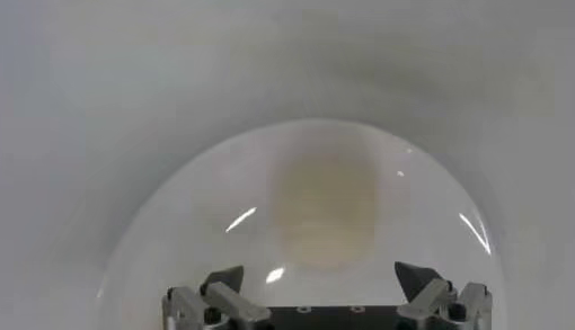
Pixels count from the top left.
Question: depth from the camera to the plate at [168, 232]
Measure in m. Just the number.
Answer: 0.270

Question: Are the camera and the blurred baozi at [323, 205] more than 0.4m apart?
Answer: no

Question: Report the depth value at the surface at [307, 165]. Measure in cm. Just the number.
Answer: 28.8

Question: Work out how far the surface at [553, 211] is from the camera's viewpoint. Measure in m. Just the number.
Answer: 0.336

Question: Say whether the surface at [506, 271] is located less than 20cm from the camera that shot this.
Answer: no

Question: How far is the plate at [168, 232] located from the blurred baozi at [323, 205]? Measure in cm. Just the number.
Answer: 11.7

